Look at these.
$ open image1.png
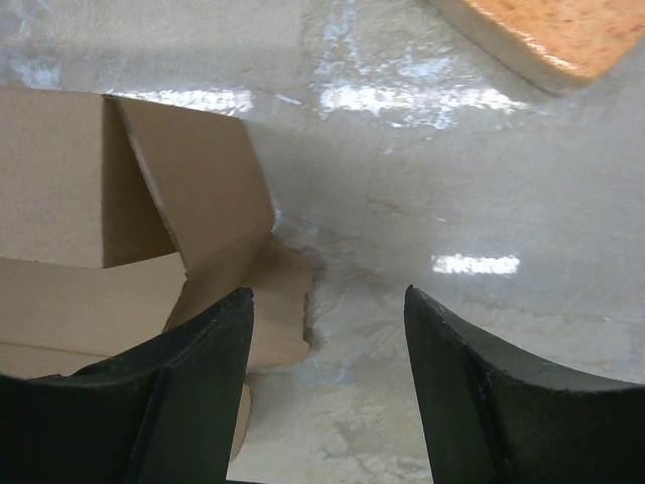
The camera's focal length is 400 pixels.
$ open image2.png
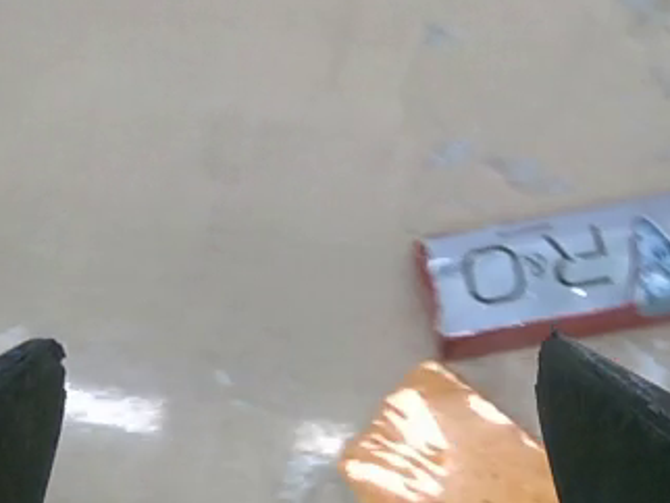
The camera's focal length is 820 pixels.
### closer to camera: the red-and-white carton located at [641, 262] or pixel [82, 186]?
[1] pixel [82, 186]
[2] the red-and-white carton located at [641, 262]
2

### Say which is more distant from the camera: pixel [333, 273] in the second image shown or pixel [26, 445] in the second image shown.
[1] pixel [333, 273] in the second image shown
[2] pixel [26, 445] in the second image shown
1

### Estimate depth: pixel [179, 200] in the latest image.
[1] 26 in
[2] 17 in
2

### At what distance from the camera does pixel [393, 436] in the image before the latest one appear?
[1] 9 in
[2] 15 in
1

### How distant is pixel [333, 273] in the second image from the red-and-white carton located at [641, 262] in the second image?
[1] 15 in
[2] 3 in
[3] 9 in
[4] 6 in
4

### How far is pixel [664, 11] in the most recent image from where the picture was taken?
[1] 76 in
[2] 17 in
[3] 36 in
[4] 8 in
2

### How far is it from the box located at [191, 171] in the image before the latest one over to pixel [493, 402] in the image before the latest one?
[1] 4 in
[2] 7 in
1

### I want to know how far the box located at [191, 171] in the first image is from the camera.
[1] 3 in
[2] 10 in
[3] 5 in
3

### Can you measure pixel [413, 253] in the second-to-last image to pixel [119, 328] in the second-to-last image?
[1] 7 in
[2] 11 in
1

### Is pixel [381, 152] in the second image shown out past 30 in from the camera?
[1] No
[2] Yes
1

